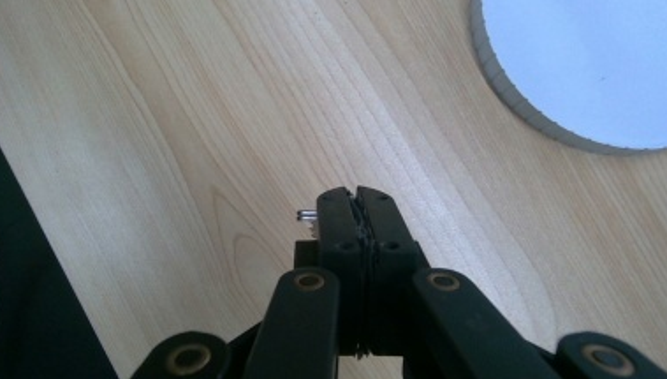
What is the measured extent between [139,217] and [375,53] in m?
0.169

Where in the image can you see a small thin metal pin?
(305,215)

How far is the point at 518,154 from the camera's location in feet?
0.733

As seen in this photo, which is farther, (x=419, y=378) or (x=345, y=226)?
(x=345, y=226)

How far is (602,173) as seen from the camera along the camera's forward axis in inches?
8.76

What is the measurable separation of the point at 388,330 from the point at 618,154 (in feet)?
0.687

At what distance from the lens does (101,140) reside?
223 millimetres

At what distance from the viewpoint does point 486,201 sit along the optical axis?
0.221 metres

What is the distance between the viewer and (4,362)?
0.816 ft

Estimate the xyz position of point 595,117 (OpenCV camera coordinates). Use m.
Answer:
(0.142, -0.039, 0.212)

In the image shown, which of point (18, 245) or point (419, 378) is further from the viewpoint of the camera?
point (18, 245)

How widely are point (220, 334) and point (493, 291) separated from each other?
0.156 metres

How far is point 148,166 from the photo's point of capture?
0.726 feet

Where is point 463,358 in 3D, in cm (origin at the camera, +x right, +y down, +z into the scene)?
(1.8, 2.3, 5.2)

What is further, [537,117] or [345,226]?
[537,117]

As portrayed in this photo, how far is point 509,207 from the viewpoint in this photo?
0.723 feet

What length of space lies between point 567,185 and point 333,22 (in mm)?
166

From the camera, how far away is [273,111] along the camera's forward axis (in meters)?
0.225
